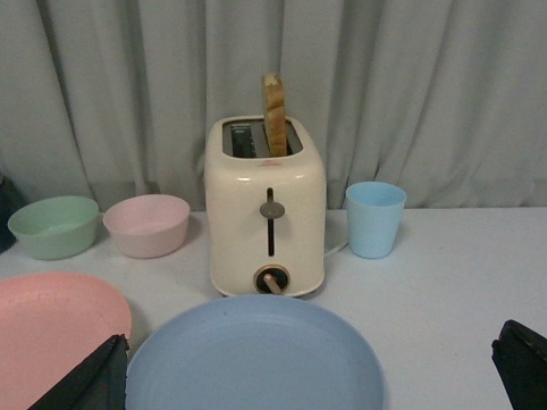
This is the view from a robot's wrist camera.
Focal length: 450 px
What is the projected distance from the fingertips to the toaster along the approach direction?

about 333 millimeters

How far ahead along the tool axis is the blue plate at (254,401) from the TCP?

about 197 millimeters

How far to the left or right of where the gripper is pointing is the blue plate?

11 millimeters to the left

